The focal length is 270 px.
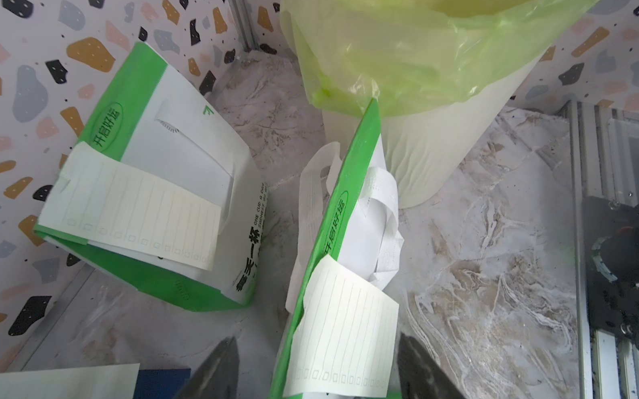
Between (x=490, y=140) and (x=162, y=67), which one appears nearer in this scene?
(x=162, y=67)

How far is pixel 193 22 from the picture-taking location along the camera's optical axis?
0.54 meters

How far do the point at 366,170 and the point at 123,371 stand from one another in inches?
10.20

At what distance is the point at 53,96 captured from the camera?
1.194ft

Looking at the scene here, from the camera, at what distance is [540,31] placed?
19.1cm

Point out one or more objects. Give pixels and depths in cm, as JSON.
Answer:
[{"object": "cream-white ruled paper receipt", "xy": [341, 327], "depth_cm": 17.2}, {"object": "green-and-white paper bag", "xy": [336, 213], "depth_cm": 17.0}]

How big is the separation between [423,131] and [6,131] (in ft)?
1.61

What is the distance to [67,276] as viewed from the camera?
445 millimetres

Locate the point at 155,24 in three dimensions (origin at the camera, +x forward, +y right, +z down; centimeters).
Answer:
(46.7, -28.3, -28.3)

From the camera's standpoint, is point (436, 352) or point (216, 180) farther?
point (436, 352)

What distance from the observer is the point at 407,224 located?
446mm

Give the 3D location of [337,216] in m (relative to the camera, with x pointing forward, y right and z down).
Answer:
(0.171, 0.011, 0.010)

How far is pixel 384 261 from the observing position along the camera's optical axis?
27.8 cm

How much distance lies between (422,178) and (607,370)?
325 mm

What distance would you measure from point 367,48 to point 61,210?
247 millimetres

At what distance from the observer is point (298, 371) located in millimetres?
138

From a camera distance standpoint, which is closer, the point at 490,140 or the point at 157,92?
the point at 157,92

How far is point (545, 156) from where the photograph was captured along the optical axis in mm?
491
